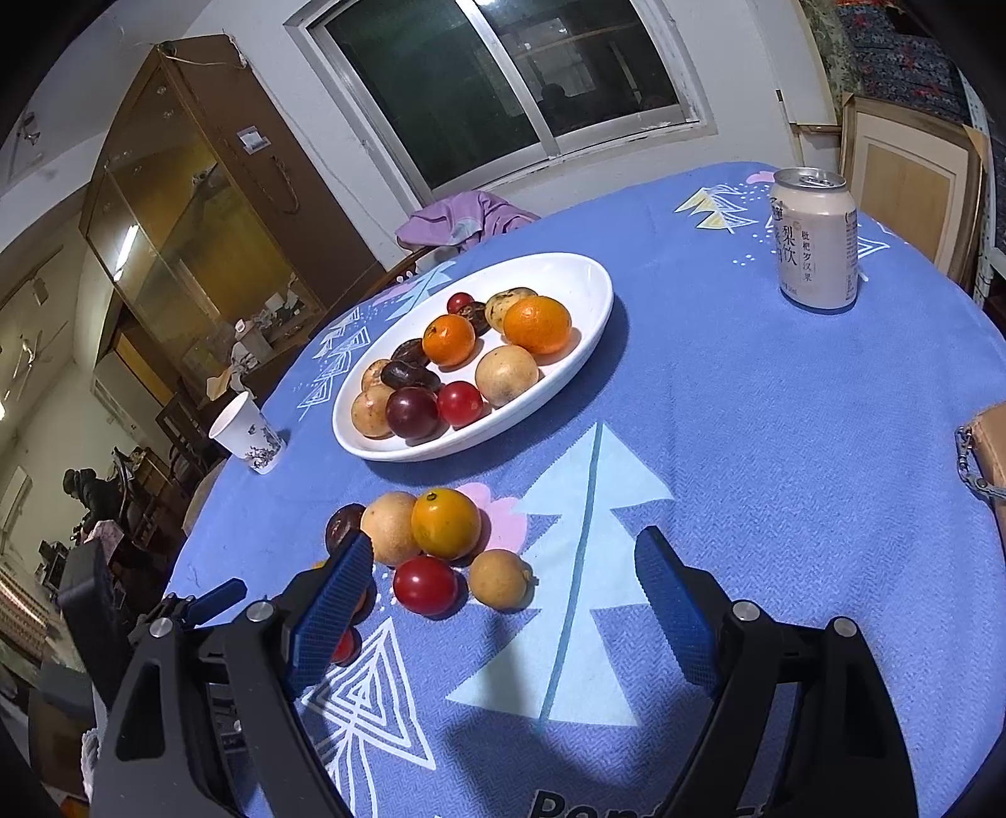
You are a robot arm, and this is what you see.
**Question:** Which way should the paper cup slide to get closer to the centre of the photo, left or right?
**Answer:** Right.

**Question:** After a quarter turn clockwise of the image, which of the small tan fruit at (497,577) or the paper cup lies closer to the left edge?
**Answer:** The small tan fruit.

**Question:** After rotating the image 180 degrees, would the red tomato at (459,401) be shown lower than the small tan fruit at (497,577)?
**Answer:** Yes.

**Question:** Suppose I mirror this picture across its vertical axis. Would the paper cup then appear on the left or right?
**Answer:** Right.

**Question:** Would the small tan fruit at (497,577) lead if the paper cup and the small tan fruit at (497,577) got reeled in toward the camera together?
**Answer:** Yes.

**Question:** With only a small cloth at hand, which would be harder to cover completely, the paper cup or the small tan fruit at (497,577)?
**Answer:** The paper cup.

